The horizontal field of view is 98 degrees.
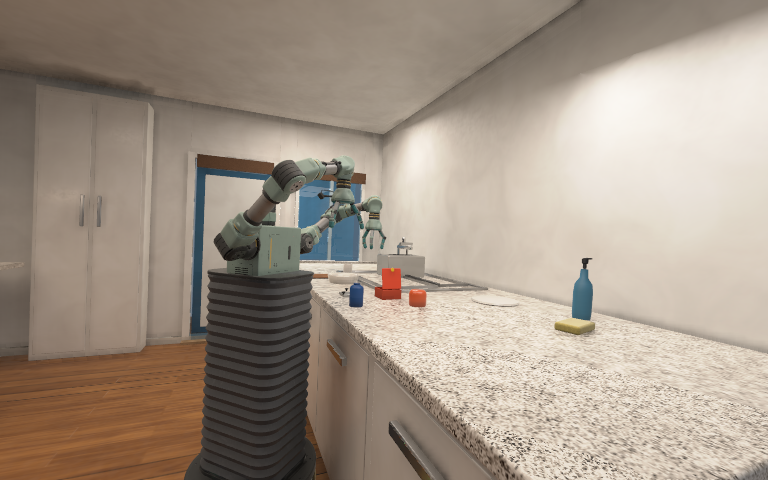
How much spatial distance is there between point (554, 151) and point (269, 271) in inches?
70.10

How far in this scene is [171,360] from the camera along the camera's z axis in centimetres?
320.3

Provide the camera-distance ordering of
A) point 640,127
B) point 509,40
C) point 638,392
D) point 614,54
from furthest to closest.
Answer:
point 509,40
point 614,54
point 640,127
point 638,392

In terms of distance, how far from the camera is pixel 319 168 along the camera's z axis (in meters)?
1.182

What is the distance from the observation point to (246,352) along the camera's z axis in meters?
1.324

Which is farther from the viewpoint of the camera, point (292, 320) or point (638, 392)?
point (292, 320)

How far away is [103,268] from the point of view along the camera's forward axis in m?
3.229

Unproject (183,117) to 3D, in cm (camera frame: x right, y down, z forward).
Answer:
(-220.7, -134.9, 367.1)

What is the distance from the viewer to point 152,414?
89.55 inches

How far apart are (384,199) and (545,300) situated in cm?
277.7

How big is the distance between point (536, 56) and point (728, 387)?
2.066m

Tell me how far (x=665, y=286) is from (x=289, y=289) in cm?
163.7

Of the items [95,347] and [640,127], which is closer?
[640,127]

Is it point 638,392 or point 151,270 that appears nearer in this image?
point 638,392

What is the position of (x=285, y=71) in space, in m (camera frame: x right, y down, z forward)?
(-0.859, -1.470, 2.909)

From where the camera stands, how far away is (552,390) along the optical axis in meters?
0.810

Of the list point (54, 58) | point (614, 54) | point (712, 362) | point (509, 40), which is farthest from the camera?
point (54, 58)

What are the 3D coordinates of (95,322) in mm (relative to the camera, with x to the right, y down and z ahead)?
(-2783, 796, 3217)

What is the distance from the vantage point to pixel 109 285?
10.665ft

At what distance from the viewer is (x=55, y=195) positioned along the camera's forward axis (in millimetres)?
3075

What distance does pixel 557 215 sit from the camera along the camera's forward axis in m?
2.000

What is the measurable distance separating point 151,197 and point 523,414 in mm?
4093

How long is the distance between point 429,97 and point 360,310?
2.535 m
